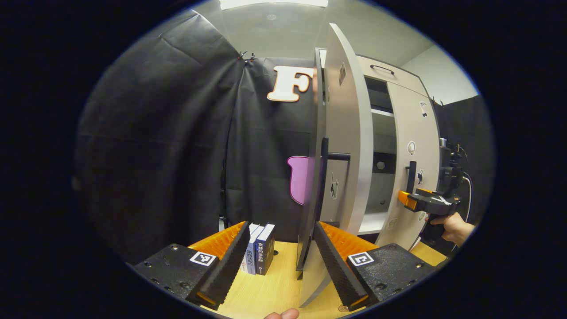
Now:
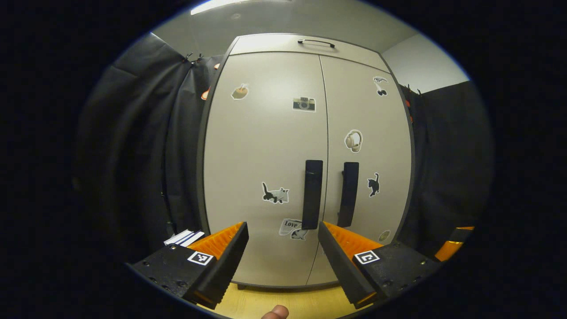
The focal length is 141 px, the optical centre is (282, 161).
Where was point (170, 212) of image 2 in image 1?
[225, 207]
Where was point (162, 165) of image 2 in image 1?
[224, 160]
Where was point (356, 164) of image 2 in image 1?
[415, 162]
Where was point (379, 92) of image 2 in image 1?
[423, 114]
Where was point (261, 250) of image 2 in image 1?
hidden
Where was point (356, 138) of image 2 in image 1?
[412, 147]
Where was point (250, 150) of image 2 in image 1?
hidden
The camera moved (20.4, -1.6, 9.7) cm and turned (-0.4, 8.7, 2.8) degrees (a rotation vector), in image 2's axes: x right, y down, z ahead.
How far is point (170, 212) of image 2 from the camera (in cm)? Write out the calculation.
Match in image 1: (225, 207)
Lens distortion: too large to triangulate
Depth ≈ 53.0 cm
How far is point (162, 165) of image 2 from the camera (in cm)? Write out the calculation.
Match in image 1: (224, 160)
Lens distortion: too large to triangulate
Depth ≈ 51.5 cm
